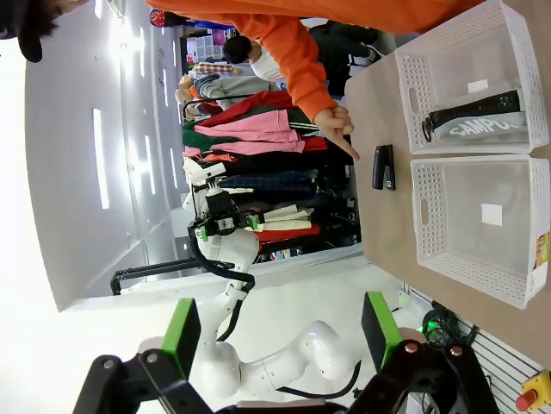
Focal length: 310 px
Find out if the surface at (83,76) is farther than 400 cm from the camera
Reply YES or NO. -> NO.
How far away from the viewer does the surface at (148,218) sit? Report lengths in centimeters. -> 439.5 cm.
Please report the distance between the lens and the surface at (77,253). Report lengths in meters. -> 2.149 m.
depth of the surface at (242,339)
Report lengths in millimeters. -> 1977 mm.
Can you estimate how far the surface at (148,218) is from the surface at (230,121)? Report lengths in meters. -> 3.132 m.
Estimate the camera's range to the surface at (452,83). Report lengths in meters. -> 0.487 m.
